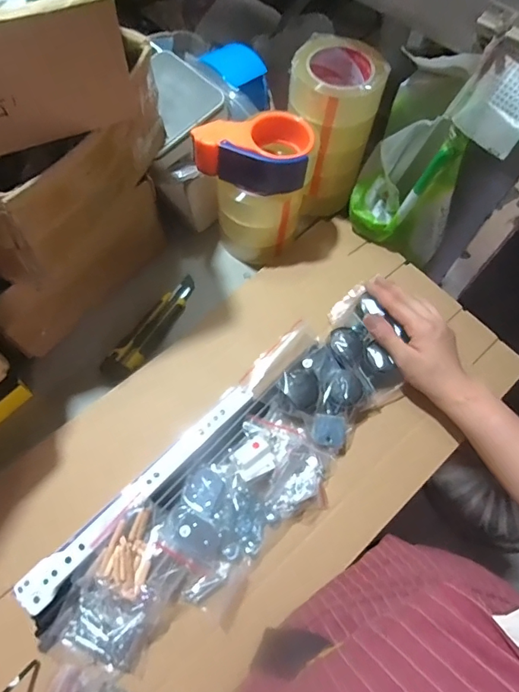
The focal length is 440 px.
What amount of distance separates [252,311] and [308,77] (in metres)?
0.290

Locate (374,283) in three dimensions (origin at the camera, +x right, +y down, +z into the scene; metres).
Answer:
(0.148, -0.079, 0.565)

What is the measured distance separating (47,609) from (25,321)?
0.976ft

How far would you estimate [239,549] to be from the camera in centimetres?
45.4

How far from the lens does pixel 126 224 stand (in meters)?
0.546

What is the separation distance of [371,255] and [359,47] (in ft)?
0.839

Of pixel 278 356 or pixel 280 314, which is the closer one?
pixel 278 356

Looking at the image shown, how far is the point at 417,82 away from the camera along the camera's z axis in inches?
20.35

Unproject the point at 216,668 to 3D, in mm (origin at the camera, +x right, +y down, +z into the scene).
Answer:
(-42, 315, 432)

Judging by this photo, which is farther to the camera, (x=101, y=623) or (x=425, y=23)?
(x=425, y=23)

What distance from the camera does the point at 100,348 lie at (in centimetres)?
55.5

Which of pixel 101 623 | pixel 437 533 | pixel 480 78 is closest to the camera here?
pixel 101 623

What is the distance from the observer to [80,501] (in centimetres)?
49.8

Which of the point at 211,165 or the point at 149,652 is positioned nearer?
the point at 149,652

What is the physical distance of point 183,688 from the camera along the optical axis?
1.381 feet

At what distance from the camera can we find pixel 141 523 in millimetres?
447

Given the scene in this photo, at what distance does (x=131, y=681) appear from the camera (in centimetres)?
41.1

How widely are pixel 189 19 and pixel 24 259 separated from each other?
0.721 m

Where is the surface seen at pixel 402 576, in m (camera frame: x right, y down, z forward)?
(0.129, 0.208, 0.399)

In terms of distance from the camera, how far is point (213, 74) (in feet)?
2.069

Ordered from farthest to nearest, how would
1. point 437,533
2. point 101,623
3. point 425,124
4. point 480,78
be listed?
point 437,533, point 425,124, point 480,78, point 101,623

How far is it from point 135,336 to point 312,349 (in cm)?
22.9

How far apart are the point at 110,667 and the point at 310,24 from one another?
0.942 meters
